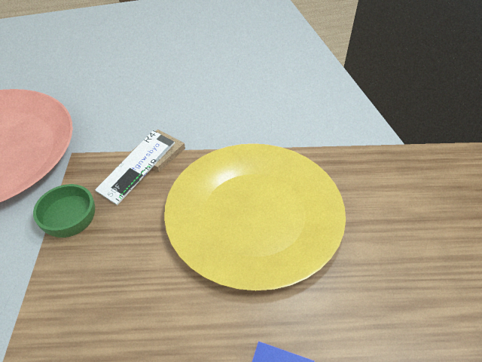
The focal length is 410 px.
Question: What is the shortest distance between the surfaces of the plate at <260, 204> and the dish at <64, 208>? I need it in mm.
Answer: 92 mm

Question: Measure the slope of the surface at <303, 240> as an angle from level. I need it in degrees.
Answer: 19°

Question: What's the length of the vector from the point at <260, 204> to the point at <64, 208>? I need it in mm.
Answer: 262 mm

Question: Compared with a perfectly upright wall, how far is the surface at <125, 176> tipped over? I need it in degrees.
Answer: 81°

